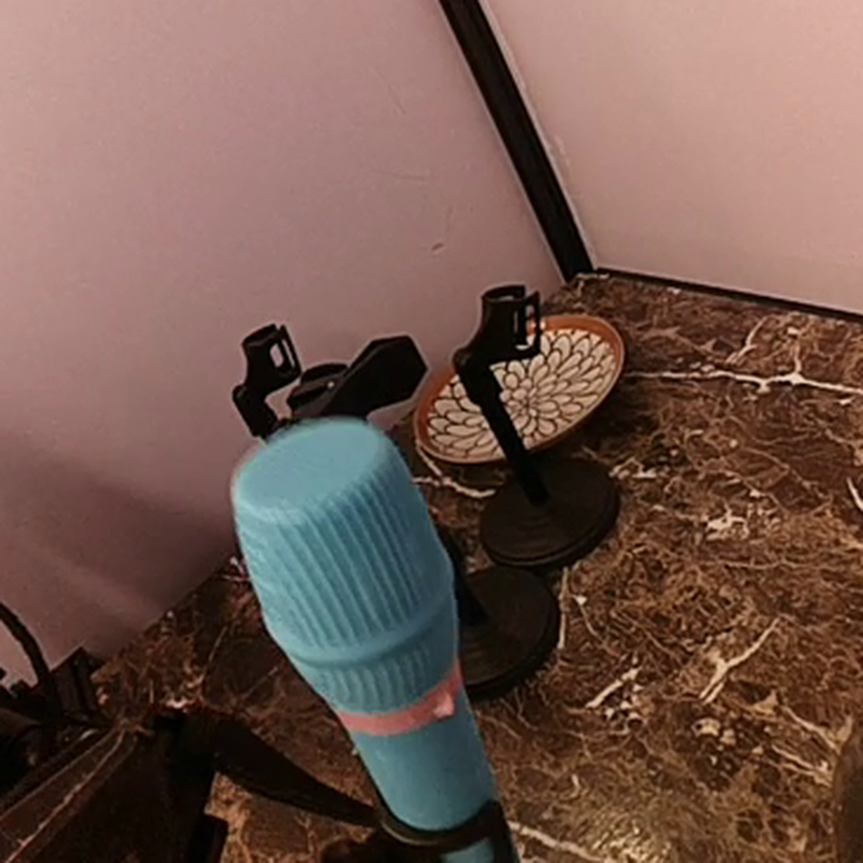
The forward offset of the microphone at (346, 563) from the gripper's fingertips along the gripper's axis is 63 mm.
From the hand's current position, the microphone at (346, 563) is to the left.
